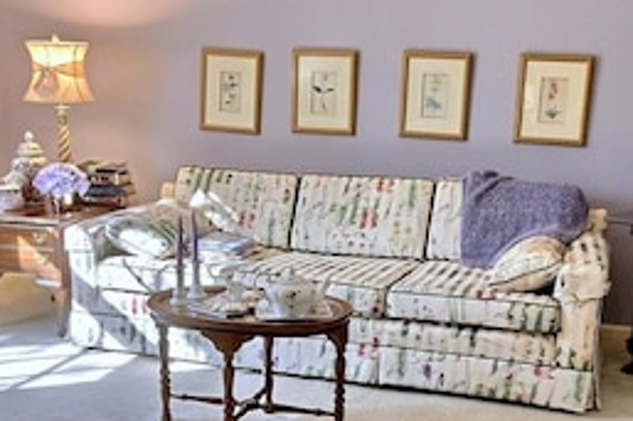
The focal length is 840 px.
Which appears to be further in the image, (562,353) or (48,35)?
(48,35)

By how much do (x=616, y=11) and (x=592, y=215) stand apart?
97 cm

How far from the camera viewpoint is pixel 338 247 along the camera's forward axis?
13.9ft

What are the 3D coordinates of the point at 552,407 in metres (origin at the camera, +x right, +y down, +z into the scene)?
(0.95, 0.80, 3.40)

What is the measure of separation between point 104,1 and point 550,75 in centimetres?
248

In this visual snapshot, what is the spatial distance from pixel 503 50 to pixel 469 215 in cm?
89

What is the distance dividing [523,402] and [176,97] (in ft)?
8.47

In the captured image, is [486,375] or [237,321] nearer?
[237,321]

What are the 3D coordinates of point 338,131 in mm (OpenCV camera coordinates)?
(112, -416, 4598)

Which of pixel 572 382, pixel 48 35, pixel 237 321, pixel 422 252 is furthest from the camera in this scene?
pixel 48 35

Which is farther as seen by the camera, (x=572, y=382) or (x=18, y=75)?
(x=18, y=75)

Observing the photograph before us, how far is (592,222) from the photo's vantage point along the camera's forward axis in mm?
3998

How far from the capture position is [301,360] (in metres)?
3.69

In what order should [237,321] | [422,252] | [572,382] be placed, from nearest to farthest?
[237,321]
[572,382]
[422,252]

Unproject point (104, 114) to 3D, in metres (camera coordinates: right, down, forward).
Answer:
(-1.26, -0.56, 4.97)

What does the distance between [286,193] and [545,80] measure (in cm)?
139

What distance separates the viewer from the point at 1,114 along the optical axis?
5090 mm

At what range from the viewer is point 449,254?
162 inches

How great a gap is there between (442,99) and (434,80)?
107 millimetres

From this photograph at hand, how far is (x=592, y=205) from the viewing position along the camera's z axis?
4292 millimetres

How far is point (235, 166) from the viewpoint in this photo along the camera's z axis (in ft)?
15.7

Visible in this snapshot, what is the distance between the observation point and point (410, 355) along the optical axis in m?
3.53

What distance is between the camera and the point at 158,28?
479cm
